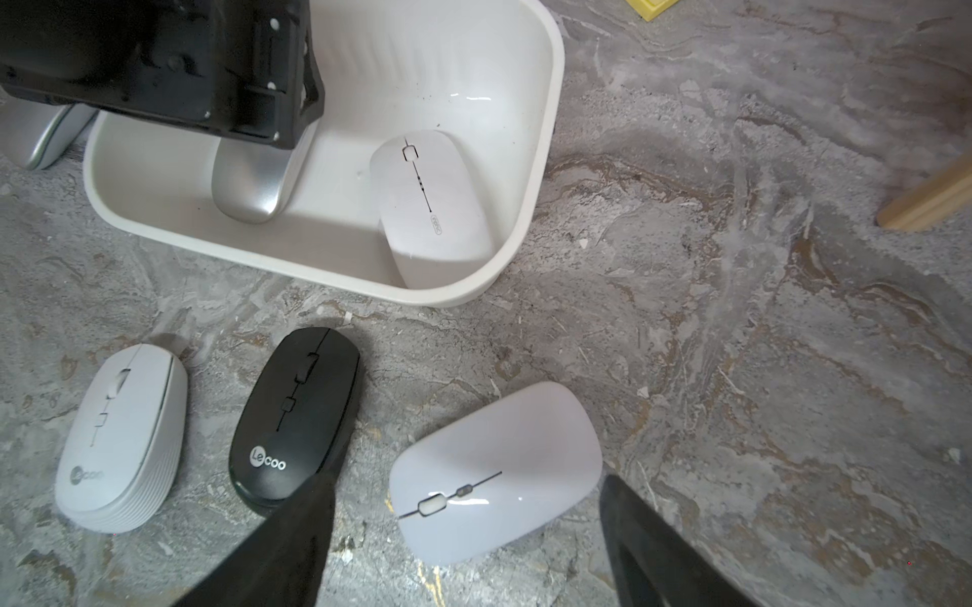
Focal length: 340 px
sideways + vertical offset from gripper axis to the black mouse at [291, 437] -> left: 92 millimeters; down: 51 millimeters
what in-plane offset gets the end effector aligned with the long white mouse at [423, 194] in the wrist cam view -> left: 27 millimeters; up: 50 millimeters
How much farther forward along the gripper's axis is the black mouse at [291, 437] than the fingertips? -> 64 millimeters
